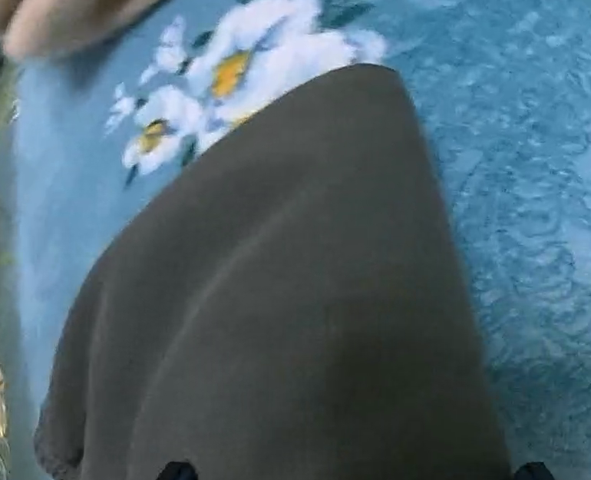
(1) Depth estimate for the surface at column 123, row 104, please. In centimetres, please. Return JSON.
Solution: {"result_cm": 27.0}
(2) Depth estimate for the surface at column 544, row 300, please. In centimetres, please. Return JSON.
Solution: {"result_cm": 12.3}
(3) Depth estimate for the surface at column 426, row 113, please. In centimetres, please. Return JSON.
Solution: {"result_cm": 15.1}
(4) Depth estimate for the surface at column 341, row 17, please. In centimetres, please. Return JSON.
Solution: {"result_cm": 17.5}
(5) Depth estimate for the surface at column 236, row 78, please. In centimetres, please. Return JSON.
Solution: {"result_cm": 20.9}
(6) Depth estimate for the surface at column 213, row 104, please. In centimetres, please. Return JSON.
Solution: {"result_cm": 21.7}
